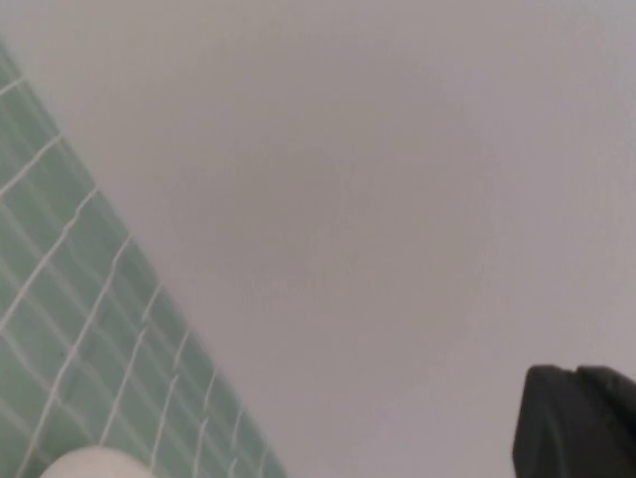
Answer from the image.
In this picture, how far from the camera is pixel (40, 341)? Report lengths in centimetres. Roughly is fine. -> 45 cm
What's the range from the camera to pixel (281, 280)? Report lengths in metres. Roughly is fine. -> 0.69 m
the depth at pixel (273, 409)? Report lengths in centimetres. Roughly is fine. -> 75 cm
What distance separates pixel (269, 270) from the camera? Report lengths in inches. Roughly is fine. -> 27 in
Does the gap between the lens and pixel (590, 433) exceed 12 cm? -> No
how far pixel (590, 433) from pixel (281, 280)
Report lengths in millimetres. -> 606 mm
